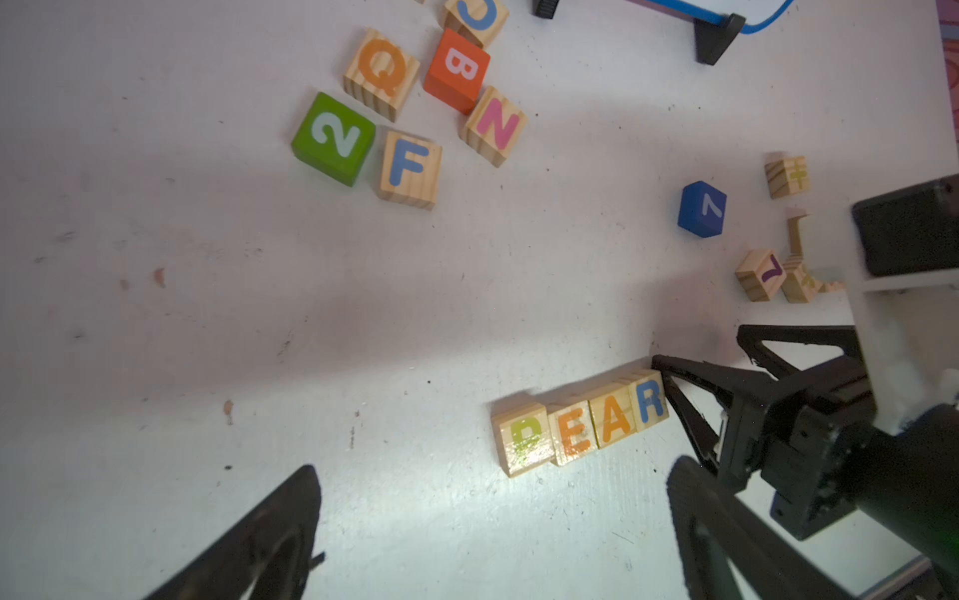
| the plain blue cube grasp width (meters) | 0.03 |
| shallower of the block near (381, 73) and the plain blue cube | block |
